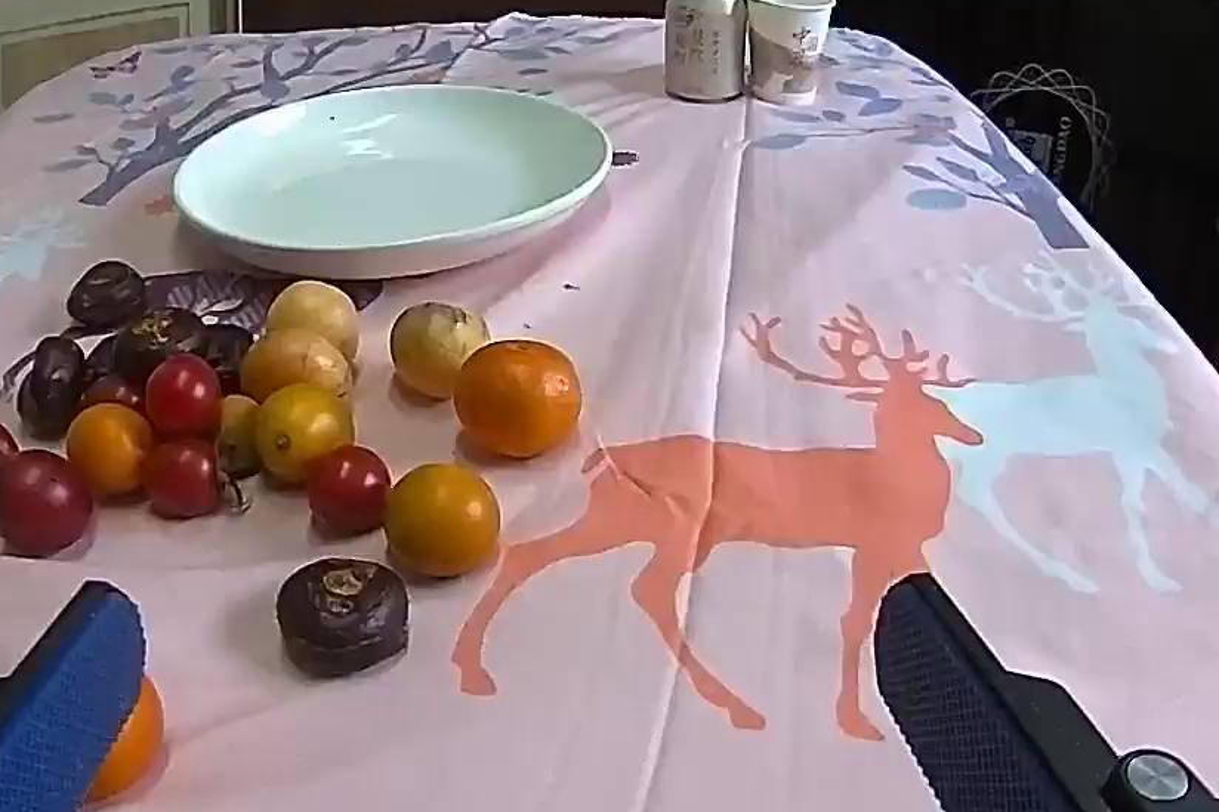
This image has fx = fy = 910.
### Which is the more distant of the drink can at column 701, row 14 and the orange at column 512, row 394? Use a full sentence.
Comparing the orange at column 512, row 394 and the drink can at column 701, row 14, the more distant object is the drink can.

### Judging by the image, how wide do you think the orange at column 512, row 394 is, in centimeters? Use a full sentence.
Edge to edge, the orange at column 512, row 394 spans 4.7 centimeters.

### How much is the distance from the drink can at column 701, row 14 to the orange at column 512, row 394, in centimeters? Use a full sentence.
The drink can at column 701, row 14 and the orange at column 512, row 394 are 45.0 centimeters apart.

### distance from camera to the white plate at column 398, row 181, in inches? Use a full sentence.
The white plate at column 398, row 181 lies at roughly 22.2 inches from the camera.

